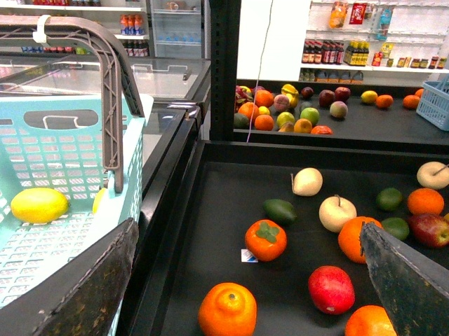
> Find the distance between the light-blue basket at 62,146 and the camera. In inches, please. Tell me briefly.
The camera is separated from the light-blue basket at 62,146 by 17.8 inches.
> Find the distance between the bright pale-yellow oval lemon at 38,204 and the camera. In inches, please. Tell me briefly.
The camera is separated from the bright pale-yellow oval lemon at 38,204 by 17.1 inches.
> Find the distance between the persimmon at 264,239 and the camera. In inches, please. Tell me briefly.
The camera is separated from the persimmon at 264,239 by 22.7 inches.
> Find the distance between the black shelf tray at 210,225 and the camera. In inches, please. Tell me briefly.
The camera is separated from the black shelf tray at 210,225 by 27.2 inches.
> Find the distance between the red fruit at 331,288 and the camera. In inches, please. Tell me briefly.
The camera is separated from the red fruit at 331,288 by 18.8 inches.
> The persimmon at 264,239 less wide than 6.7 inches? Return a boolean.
true
